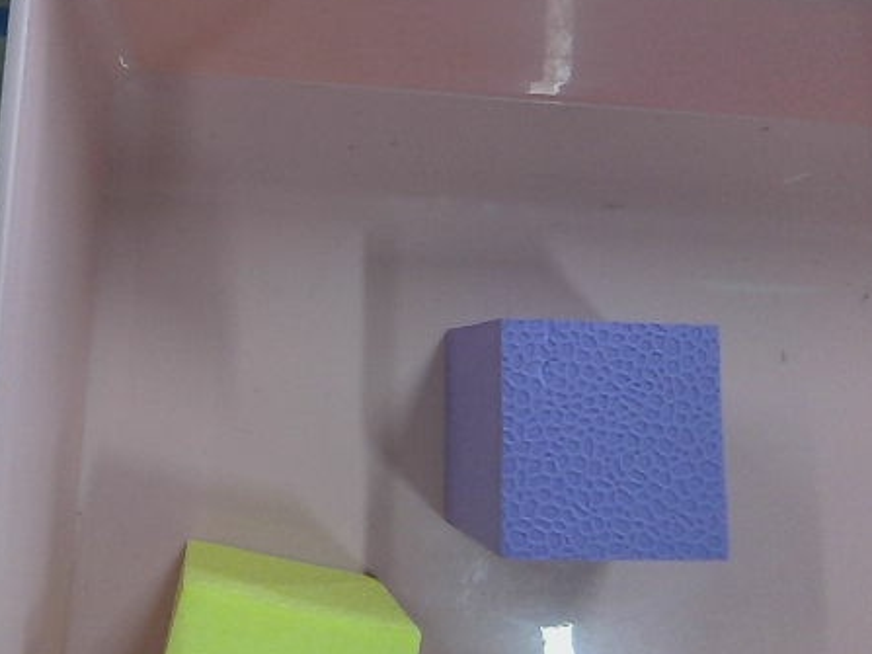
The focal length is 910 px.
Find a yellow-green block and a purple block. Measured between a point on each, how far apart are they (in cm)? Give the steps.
Yellow-green block: pixel (264, 621), depth: about 22.2 cm
Purple block: pixel (584, 446), depth: about 23.8 cm
Difference in the image plane: about 9.2 cm
Depth difference = 23.8 - 22.2 = 1.6 cm
Distance = sqrt(difference in the image plane^2 + depth difference^2) = sqrt(9.2^2 + 1.6^2) = 9.3 cm
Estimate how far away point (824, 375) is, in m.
0.32
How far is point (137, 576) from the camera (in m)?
0.28
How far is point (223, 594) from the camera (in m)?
0.22
